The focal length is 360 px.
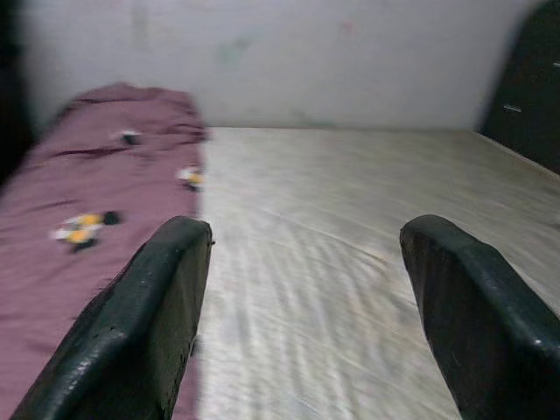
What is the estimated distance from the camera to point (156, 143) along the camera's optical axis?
1087mm

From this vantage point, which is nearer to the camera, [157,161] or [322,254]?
[322,254]

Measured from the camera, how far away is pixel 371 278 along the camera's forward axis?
0.721 metres

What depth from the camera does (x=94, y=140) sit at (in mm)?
1032

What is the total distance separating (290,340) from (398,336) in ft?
0.613

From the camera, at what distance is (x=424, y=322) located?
9.1 centimetres

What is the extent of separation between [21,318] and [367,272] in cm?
61.1

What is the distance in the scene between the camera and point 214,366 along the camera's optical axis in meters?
0.531

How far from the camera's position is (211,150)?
1.192 metres

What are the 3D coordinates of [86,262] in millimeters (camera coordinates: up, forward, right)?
(-103, 669, -366)

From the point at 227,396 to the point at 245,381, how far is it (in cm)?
3.3

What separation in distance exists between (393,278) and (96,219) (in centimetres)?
64.9

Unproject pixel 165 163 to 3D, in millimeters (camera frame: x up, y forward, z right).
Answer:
(127, 1013, -326)

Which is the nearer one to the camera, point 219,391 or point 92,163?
point 219,391

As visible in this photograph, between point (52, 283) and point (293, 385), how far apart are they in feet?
1.476

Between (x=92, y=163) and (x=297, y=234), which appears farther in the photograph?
(x=92, y=163)

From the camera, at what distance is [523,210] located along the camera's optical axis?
1022 mm

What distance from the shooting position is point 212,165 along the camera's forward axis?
1.088 metres

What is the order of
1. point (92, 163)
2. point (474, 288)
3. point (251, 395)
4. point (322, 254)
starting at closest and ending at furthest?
point (474, 288), point (251, 395), point (322, 254), point (92, 163)

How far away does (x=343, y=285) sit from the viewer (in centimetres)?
69.7

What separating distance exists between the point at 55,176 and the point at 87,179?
8.1cm

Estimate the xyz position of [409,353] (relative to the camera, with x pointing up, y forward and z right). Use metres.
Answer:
(-0.238, 0.577, 0.211)

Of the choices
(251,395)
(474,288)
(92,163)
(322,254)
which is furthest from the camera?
(92,163)
